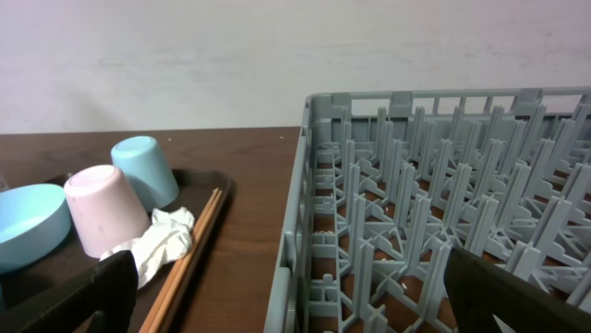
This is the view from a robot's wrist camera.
Prompt: Which one is closer up, the spot at column 358, row 314 or the spot at column 30, row 48?
[A] the spot at column 30, row 48
[B] the spot at column 358, row 314
Response: [B]

Prompt: Give the depth of the spot at column 131, row 90 relative to the camera.
[A] 1016 millimeters
[B] 611 millimeters
[C] 367 millimeters
Response: [B]

Prompt: What's the depth to the spot at column 257, row 303?
[A] 1139 millimeters
[B] 270 millimeters
[C] 555 millimeters
[D] 2339 millimeters
Response: [B]

Prompt: Camera-to-spot at column 92, row 129 range?
[A] 392 millimeters
[B] 1127 millimeters
[C] 664 millimeters
[D] 1912 millimeters
Response: [C]

